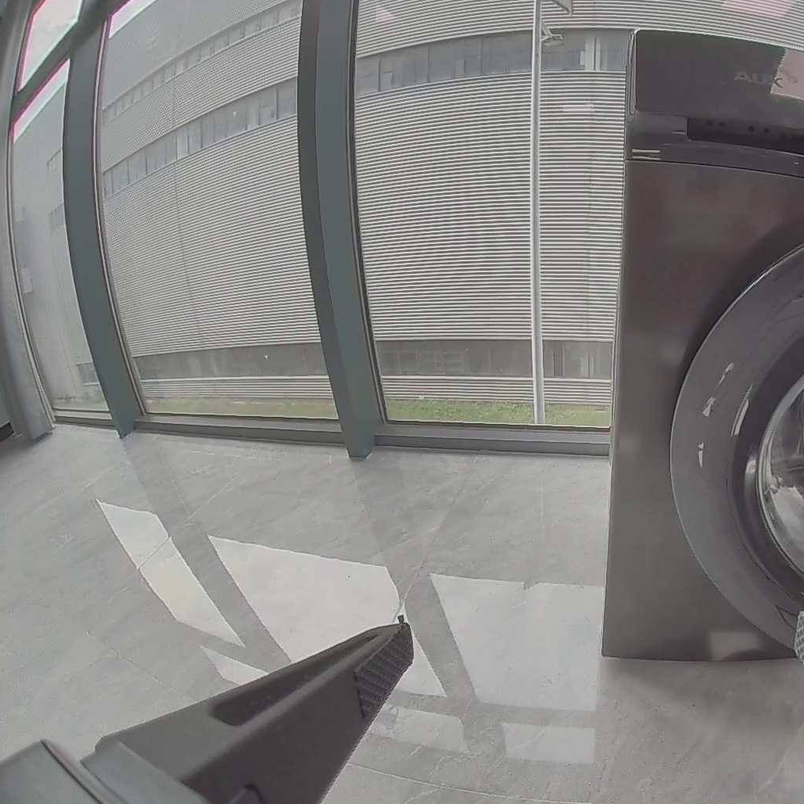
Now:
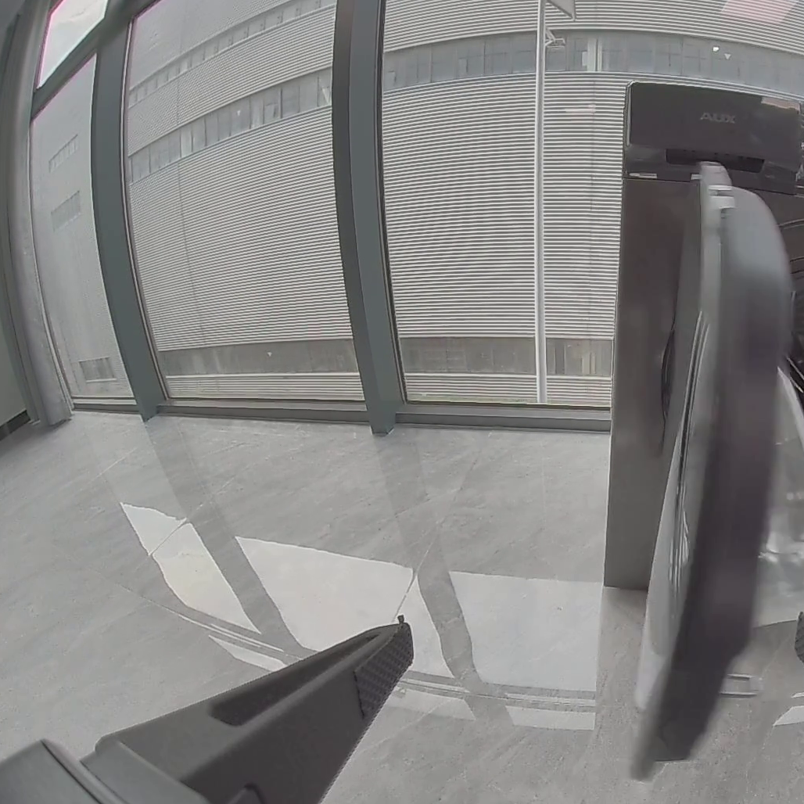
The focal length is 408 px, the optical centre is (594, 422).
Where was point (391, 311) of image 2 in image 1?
[368, 324]
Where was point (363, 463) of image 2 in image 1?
[337, 493]
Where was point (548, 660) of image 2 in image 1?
[537, 746]
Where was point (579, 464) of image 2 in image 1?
[574, 496]
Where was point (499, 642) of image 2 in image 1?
[481, 722]
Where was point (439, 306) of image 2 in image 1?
[420, 318]
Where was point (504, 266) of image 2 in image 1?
[491, 272]
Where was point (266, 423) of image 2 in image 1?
[241, 443]
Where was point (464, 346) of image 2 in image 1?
[449, 361]
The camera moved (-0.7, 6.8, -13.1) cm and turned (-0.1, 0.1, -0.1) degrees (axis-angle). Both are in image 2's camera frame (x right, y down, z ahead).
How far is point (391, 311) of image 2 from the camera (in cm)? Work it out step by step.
Same point in image 1: (368, 324)
Lens distortion: too large to triangulate
Depth: about 124.6 cm
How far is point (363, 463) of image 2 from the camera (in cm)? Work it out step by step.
Same point in image 1: (337, 493)
Lens distortion: too large to triangulate
Depth: about 113.0 cm
